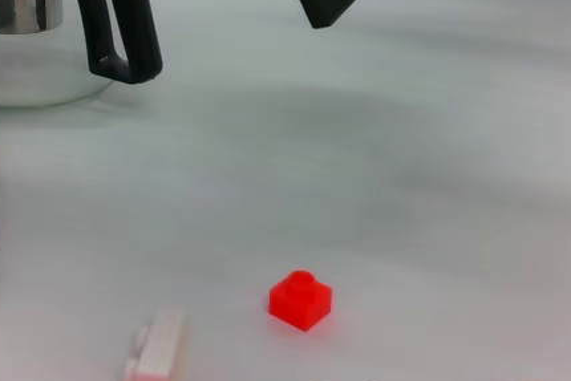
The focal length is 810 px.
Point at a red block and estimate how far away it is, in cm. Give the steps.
Pixel: (300, 300)
Opposite edges: (278, 284), (323, 317)
Apparent size = √((323 − 278)² + (317 − 284)²) = 56 px
Actual size ≈ 1.8 cm
Distance from the camera = focal length × actual size ÷ apparent size = 810 × 1.8 ÷ 56 = 26.0 cm
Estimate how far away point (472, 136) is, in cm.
42.2
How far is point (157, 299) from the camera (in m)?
0.286
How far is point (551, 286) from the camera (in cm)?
29.6
